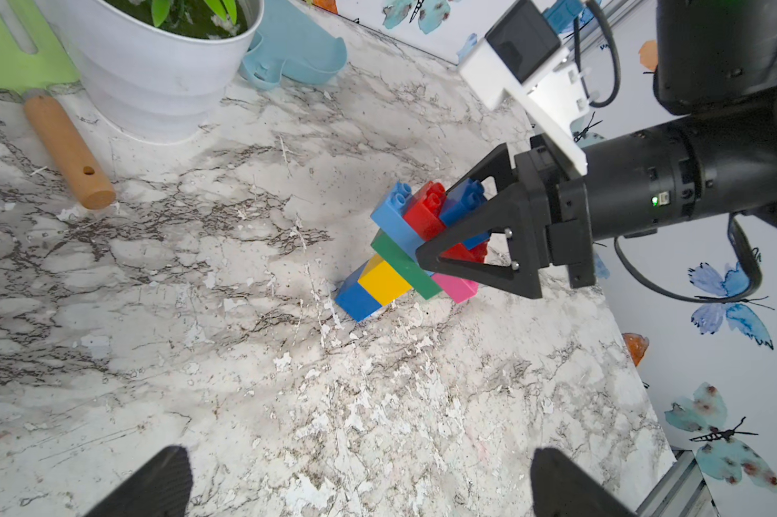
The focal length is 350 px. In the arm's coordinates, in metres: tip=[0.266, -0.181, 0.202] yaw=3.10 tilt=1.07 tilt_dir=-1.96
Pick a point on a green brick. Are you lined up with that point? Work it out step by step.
Green brick: at (382, 245)
Where the gripper would land if it went straight down: (206, 465)
Gap right in the image: about 0.074 m
Gap up in the image: about 0.130 m
Image right, in the arm's axes = (cos(yaw), sin(yaw)) = (cos(3.10), sin(3.10)) = (-0.999, 0.042)
Image up, in the arm's axes = (-sin(yaw), cos(yaw)) = (-0.042, -0.999)
Move = gap right * image right + gap up * image up = 0.074 * (-0.999, 0.042) + 0.130 * (-0.042, -0.999) = (-0.079, -0.127) m
New position = tip + move = (0.266, -0.181) + (-0.079, -0.127) = (0.187, -0.308) m
Length of the move = sqrt((-0.079)^2 + (-0.127)^2) = 0.150 m
Lined up (within 0.02 m)? 0.150 >= 0.02, so no
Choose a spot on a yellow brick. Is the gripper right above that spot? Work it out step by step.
Yellow brick: at (382, 282)
Where the gripper would land if it went straight down: (206, 465)
Gap right in the image: about 0.095 m
Gap up in the image: about 0.120 m
Image right, in the arm's axes = (cos(yaw), sin(yaw)) = (cos(3.10), sin(3.10)) = (-0.999, 0.042)
Image up, in the arm's axes = (-sin(yaw), cos(yaw)) = (-0.042, -0.999)
Move = gap right * image right + gap up * image up = 0.095 * (-0.999, 0.042) + 0.120 * (-0.042, -0.999) = (-0.100, -0.116) m
New position = tip + move = (0.266, -0.181) + (-0.100, -0.116) = (0.166, -0.297) m
Length of the move = sqrt((-0.100)^2 + (-0.116)^2) = 0.153 m
Lined up (within 0.02 m)? 0.153 >= 0.02, so no
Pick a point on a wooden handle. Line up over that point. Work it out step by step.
Wooden handle: at (63, 142)
Where the gripper would land if it went straight down: (206, 465)
Gap right in the image: about -0.134 m
Gap up in the image: about 0.182 m
Image right, in the arm's axes = (cos(yaw), sin(yaw)) = (cos(3.10), sin(3.10)) = (-0.999, 0.042)
Image up, in the arm's axes = (-sin(yaw), cos(yaw)) = (-0.042, -0.999)
Move = gap right * image right + gap up * image up = -0.134 * (-0.999, 0.042) + 0.182 * (-0.042, -0.999) = (0.126, -0.187) m
New position = tip + move = (0.266, -0.181) + (0.126, -0.187) = (0.392, -0.368) m
Length of the move = sqrt(0.126^2 + (-0.187)^2) = 0.225 m
Lined up to begin with (within 0.02 m)? 0.225 >= 0.02, so no
